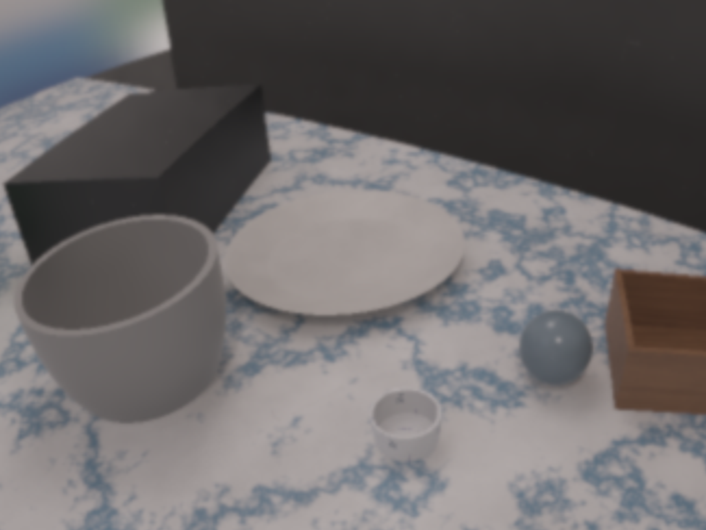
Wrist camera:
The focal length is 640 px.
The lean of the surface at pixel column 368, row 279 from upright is 90°.
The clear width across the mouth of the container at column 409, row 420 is 1.2 in.
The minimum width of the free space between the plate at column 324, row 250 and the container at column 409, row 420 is 2.9 in.
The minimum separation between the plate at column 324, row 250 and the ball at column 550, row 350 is 2.9 in.
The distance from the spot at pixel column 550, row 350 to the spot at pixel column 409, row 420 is 3.1 in.
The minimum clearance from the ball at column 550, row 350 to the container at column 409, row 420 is 2.1 in.
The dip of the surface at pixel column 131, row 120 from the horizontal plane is 0°.
